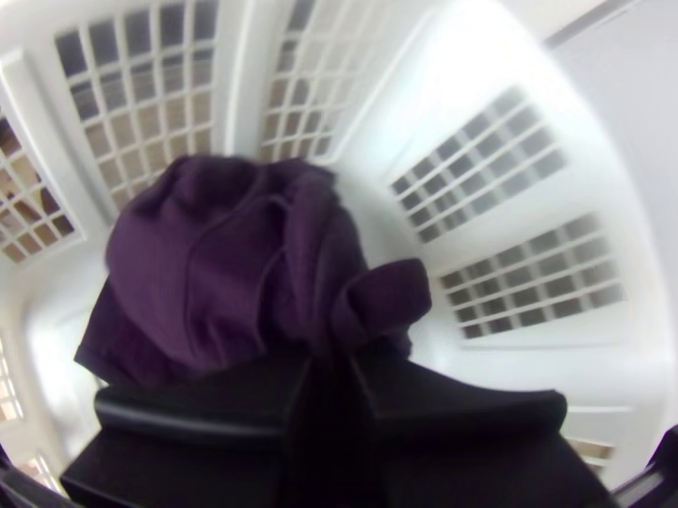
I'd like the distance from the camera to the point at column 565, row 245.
22.7 centimetres.
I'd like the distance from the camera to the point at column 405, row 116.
29.5 centimetres.
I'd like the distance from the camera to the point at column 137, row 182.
23.4 centimetres.
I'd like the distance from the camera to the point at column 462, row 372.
35.5 centimetres.
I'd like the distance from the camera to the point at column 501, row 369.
31.0 centimetres.
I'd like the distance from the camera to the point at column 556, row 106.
19.2 centimetres.
